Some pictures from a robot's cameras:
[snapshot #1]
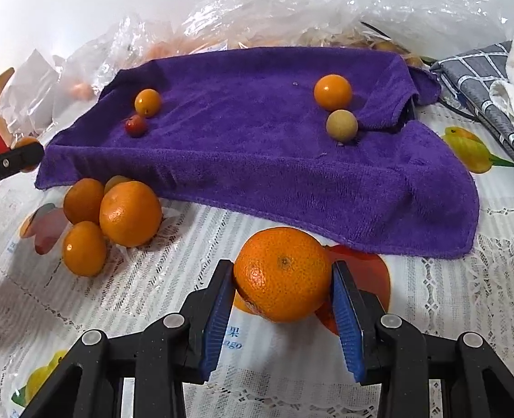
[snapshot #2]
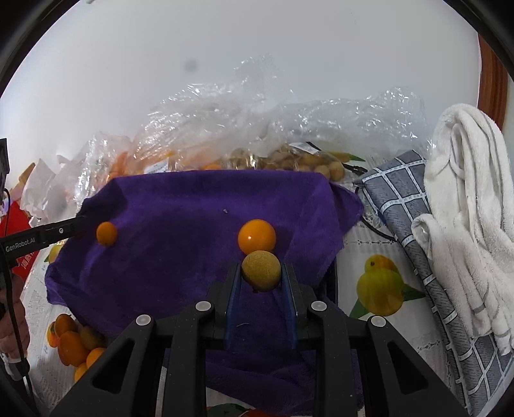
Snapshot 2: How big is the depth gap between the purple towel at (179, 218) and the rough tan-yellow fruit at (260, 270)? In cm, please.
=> Just about 11.6 centimeters.
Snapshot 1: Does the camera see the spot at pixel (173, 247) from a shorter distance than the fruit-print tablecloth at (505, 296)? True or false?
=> false
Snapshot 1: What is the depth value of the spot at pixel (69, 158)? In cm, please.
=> 22.0 centimeters or so.
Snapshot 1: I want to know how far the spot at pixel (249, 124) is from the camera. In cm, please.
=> Around 23.5 centimeters.
